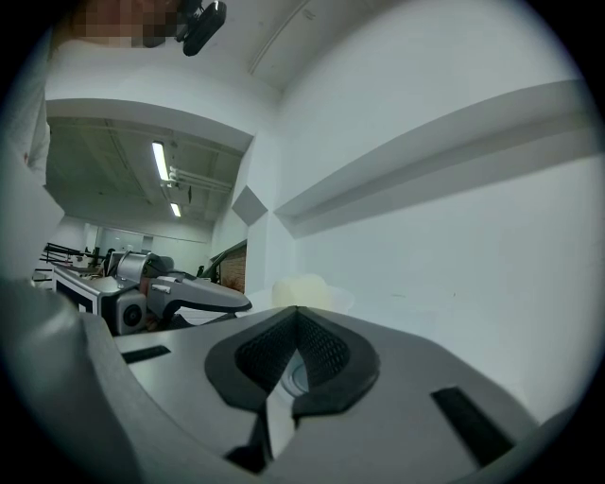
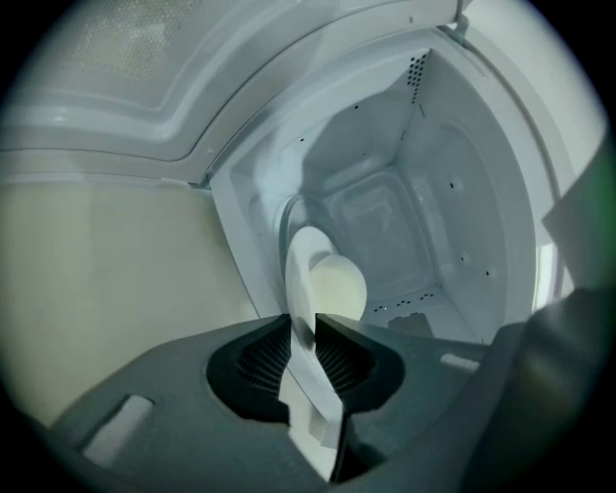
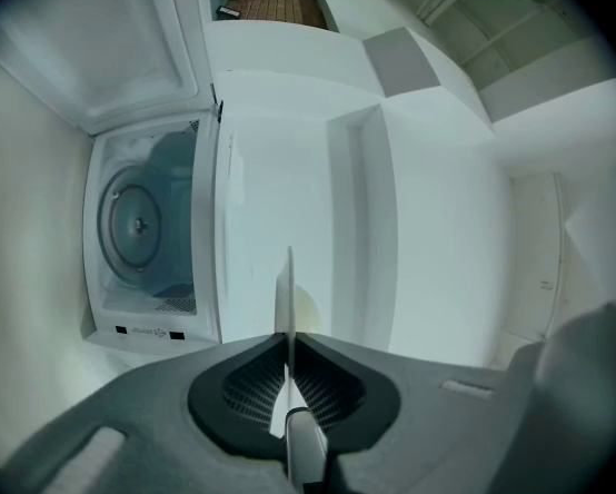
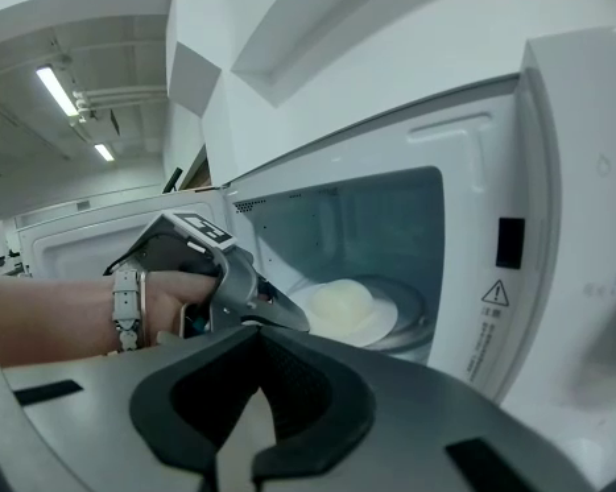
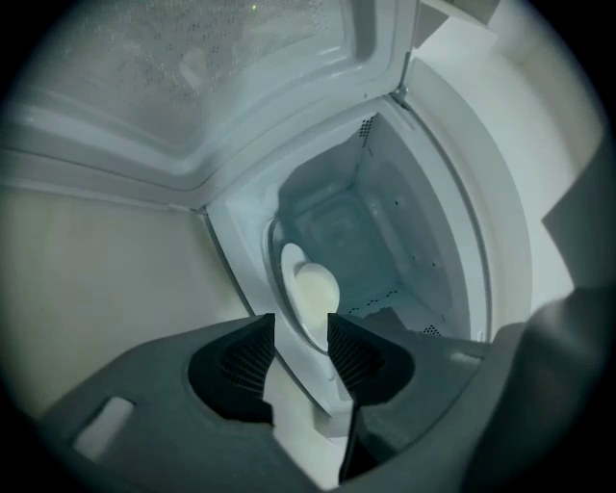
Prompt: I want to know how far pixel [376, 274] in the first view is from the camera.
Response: 47.5 centimetres

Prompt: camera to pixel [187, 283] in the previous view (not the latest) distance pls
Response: 12.5 centimetres

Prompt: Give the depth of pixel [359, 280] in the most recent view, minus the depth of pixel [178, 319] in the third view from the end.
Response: 18.4 centimetres

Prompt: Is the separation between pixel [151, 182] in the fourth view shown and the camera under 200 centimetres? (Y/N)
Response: N

